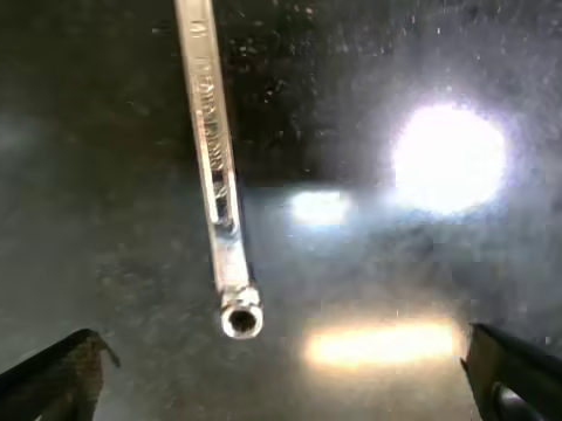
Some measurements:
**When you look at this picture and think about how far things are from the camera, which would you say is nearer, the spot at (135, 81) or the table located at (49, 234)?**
the spot at (135, 81)

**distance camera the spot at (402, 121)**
149 mm

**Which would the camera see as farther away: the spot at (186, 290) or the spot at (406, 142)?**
the spot at (186, 290)

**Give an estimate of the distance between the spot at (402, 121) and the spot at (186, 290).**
120 mm

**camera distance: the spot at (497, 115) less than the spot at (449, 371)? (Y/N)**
Y

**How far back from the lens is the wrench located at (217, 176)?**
157 mm

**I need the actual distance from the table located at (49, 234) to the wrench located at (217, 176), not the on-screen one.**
82 mm

